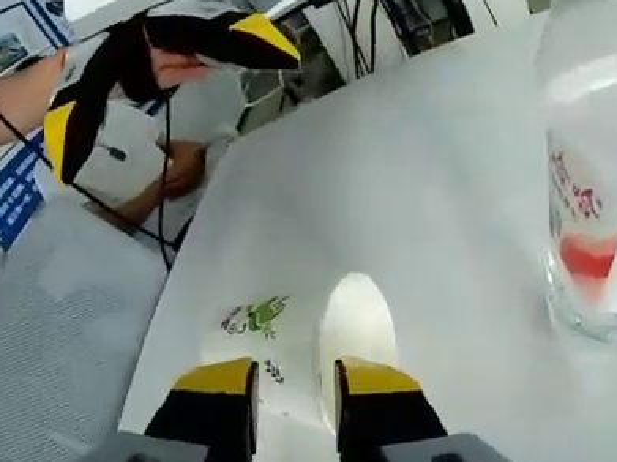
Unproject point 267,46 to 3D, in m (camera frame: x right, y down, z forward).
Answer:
(-0.020, -0.094, 0.151)

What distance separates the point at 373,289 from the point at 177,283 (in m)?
0.231

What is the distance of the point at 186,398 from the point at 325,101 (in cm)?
41.6

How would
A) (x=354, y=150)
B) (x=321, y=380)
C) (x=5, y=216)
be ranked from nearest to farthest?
(x=321, y=380), (x=354, y=150), (x=5, y=216)

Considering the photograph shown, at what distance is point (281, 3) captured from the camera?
0.305 metres

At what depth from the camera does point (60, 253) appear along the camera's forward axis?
0.270 metres

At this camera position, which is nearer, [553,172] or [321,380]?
[553,172]

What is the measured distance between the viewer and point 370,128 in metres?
0.322

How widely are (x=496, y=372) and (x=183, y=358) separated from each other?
0.223 meters

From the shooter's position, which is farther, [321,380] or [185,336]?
[185,336]

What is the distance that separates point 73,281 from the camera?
0.270 meters

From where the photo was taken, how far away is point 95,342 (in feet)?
0.867

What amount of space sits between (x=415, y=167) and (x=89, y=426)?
0.373 m

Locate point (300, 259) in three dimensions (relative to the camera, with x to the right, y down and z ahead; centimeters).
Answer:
(-0.6, 2.2, 25.2)

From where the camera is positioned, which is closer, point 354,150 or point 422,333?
point 422,333

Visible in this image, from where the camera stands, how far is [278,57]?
15.2 cm

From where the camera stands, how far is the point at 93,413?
23.1cm

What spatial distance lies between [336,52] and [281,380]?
1836 mm

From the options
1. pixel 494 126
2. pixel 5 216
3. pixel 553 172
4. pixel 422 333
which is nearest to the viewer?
pixel 553 172

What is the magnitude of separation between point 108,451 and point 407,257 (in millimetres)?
186

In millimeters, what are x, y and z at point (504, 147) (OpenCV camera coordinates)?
(146, -59, 210)

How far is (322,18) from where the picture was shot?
59.24 inches

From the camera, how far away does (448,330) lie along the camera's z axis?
15.7 centimetres
